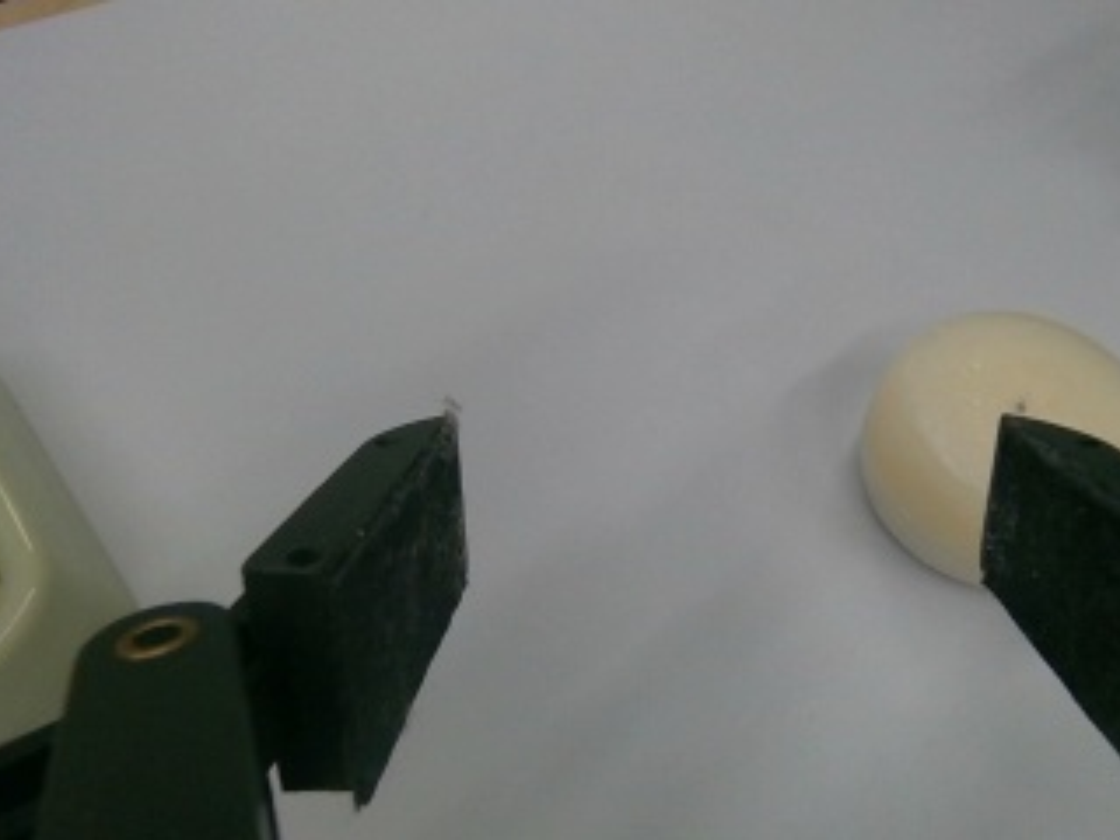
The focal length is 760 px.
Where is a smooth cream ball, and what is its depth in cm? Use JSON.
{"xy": [1002, 362], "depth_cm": 17.9}
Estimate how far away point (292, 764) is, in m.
0.07
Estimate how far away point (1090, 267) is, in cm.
24.9
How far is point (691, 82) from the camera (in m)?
0.30
